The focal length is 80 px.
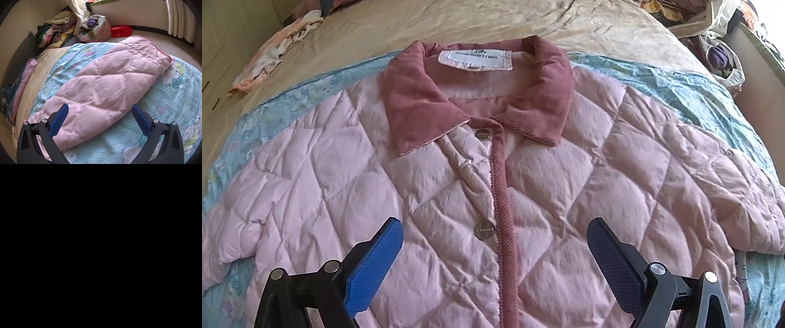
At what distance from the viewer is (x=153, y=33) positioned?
31.65 inches

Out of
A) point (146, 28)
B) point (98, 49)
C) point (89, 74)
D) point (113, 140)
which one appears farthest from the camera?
point (146, 28)

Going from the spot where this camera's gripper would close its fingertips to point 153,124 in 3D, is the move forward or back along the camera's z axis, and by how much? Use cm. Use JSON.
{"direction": "back", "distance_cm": 7.2}

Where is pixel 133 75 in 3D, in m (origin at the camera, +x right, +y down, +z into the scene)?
(0.062, -0.013, 0.135)

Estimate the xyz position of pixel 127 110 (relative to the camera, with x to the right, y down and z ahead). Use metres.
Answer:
(0.046, 0.048, 0.122)

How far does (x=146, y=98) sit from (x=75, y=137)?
0.508 ft

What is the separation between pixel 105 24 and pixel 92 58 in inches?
40.23

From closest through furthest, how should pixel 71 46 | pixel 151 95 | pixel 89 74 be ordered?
pixel 151 95 < pixel 89 74 < pixel 71 46

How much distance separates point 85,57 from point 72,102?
0.542 ft

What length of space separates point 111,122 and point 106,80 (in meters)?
0.084

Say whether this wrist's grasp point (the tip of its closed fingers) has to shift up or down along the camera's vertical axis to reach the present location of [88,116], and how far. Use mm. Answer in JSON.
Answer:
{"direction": "down", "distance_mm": 23}

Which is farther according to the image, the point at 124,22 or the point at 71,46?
the point at 124,22

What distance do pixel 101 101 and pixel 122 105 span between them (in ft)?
0.130

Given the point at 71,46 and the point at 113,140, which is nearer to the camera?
the point at 113,140

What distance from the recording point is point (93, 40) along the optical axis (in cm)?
108.0

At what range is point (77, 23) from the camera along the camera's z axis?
3.245 ft

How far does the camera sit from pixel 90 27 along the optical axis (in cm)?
93.3

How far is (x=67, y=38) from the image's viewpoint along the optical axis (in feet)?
3.606

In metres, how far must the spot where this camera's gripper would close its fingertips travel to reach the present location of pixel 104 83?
0.043

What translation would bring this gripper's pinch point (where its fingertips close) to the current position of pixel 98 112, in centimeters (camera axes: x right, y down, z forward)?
(-0.5, 1.5, 0.0)

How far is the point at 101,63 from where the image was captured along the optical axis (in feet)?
0.604

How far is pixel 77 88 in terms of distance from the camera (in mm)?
176

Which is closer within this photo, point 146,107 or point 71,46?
point 146,107

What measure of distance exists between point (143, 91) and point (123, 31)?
1.192m

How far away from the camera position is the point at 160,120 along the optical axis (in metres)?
0.100

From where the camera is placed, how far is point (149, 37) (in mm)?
799

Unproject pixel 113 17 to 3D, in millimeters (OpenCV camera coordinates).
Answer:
(218, -1102, 945)
